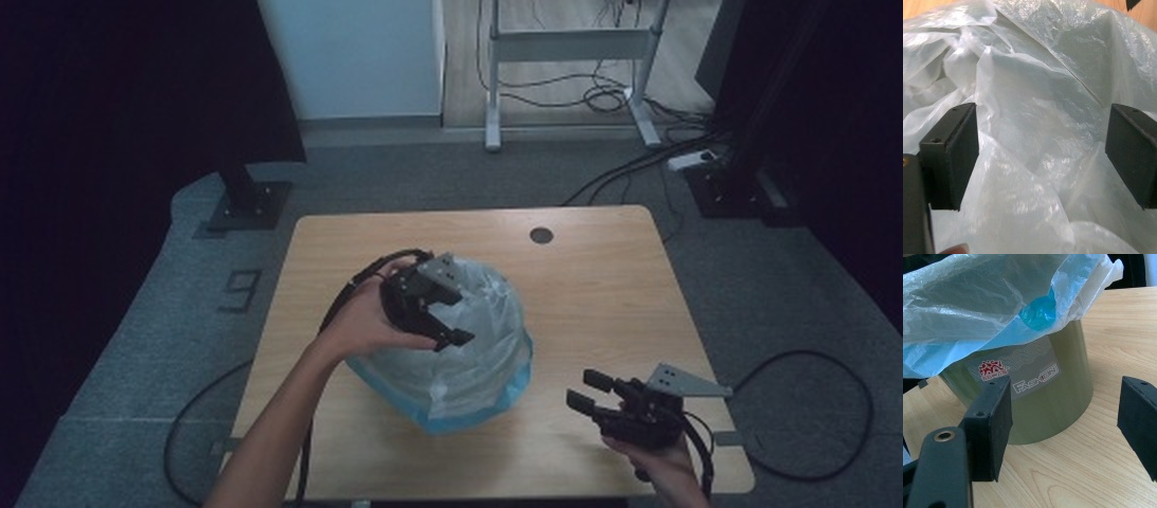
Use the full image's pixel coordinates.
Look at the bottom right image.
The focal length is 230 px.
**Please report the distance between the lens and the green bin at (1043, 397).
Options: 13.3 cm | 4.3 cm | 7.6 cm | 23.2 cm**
23.2 cm

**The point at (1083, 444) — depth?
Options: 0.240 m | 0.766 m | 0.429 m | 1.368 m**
0.240 m

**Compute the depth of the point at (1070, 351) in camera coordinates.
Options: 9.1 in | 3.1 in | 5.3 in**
9.1 in

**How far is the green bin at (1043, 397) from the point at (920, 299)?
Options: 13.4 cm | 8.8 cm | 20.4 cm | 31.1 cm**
13.4 cm

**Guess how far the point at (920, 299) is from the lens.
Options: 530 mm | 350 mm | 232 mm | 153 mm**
153 mm

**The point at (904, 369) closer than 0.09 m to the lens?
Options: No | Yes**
No

